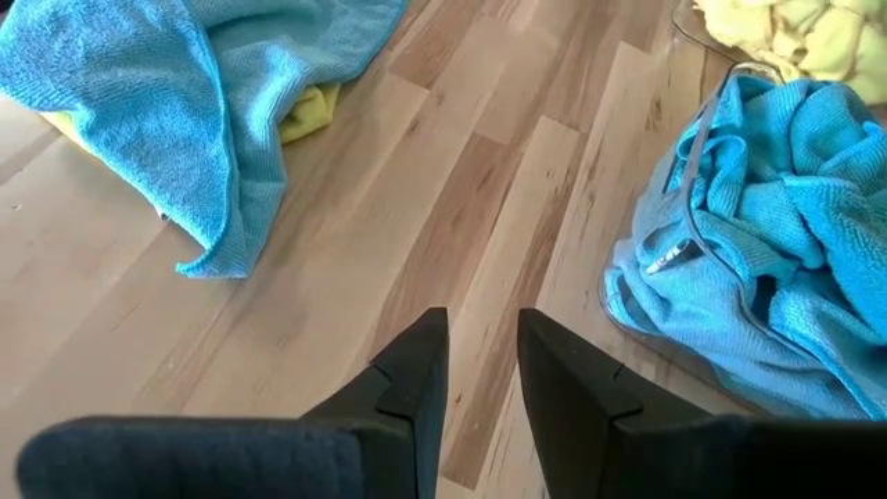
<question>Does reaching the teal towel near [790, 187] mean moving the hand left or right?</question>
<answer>right</answer>
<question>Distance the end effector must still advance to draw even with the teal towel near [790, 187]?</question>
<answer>about 12.9 cm</answer>
